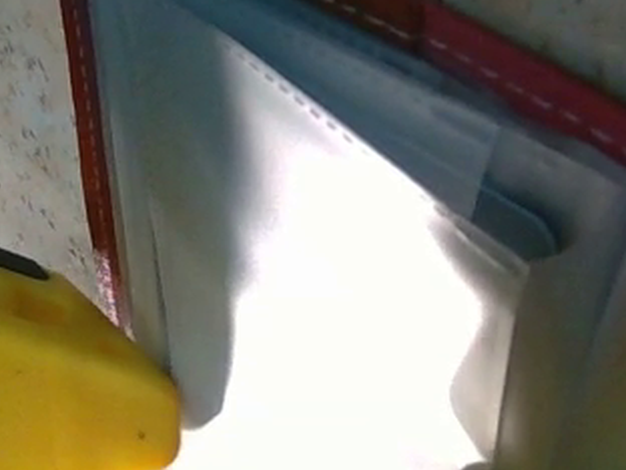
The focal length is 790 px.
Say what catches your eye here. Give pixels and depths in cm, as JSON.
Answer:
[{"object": "thin pale glossy sheet", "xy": [330, 326], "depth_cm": 9.5}]

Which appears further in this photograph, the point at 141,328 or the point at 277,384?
the point at 141,328

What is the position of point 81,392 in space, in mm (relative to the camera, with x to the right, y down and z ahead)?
(-36, 25, 127)

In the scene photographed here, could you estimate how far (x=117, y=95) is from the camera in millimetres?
114

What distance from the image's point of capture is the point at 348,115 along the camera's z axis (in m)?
0.077

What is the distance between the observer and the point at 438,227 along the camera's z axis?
73mm

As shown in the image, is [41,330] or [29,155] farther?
[29,155]

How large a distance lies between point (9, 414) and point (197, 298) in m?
0.037

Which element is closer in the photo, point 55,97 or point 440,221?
point 440,221

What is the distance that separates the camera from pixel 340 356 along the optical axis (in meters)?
0.095

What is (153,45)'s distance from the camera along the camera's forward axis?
101 mm

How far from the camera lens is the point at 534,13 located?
0.206 ft

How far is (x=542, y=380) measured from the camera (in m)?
0.071

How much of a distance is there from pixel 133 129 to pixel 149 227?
0.017 metres

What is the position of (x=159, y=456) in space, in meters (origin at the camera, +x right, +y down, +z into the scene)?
(-0.025, 0.036, 0.130)

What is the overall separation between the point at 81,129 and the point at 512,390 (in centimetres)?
8.4

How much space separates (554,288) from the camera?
6.5 cm

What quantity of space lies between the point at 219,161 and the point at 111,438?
0.183 feet
